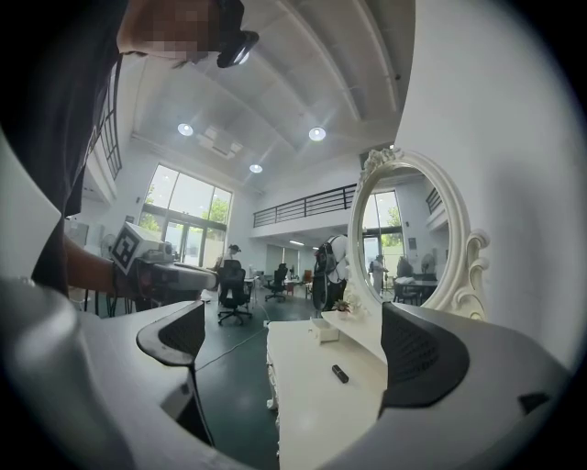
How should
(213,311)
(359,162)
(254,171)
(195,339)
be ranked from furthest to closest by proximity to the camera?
(254,171) → (359,162) → (213,311) → (195,339)

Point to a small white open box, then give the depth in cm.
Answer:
[323, 330], 53.8 cm

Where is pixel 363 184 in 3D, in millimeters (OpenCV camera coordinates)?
(348, -242, 617)

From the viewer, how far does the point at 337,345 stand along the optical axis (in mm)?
504

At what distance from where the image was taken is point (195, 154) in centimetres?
381.4

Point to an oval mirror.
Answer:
(408, 230)

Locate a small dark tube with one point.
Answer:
[340,372]

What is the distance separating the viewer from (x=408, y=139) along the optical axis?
113.8cm

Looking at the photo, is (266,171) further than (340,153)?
Yes

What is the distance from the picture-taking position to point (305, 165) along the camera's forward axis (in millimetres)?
4903

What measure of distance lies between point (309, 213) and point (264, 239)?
2.275 m

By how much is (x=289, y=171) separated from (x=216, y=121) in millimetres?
3076

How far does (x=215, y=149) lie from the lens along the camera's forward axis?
12.467 ft

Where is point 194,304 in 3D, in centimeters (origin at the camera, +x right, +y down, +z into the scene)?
(-8.0, 5.7, 9.2)

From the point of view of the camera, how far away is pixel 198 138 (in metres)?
3.289

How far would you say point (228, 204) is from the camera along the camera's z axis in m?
5.189

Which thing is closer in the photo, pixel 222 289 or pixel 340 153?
pixel 222 289

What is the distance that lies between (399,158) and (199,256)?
519.7 cm

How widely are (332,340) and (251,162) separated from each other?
17.866 ft

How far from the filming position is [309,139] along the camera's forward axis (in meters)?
3.949
